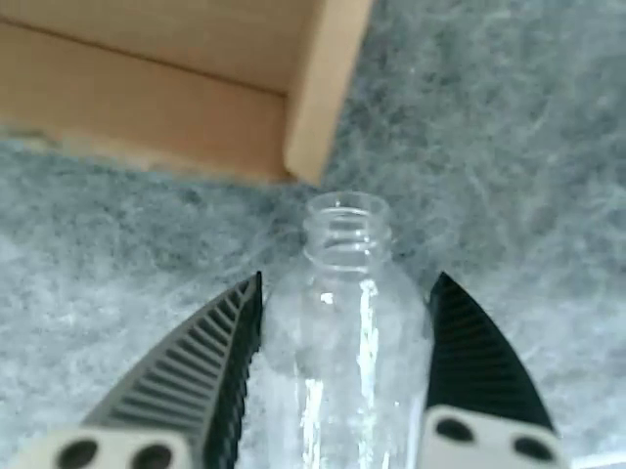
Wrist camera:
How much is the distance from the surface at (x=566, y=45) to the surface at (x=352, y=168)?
roughly 56 mm

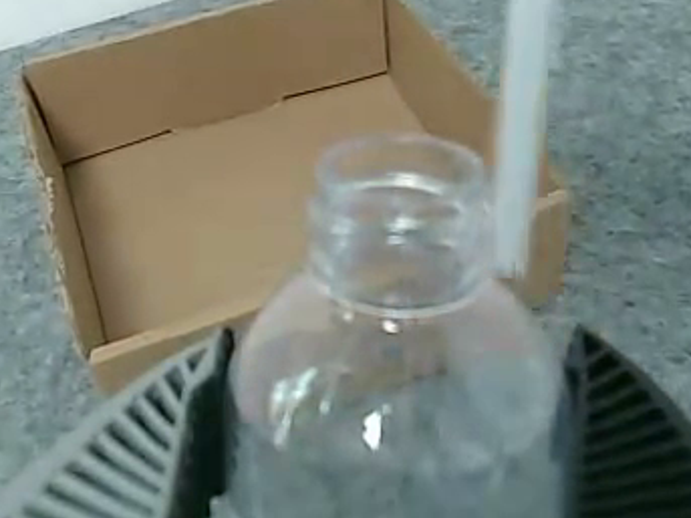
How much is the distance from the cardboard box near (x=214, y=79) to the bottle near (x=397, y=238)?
roughly 385 mm

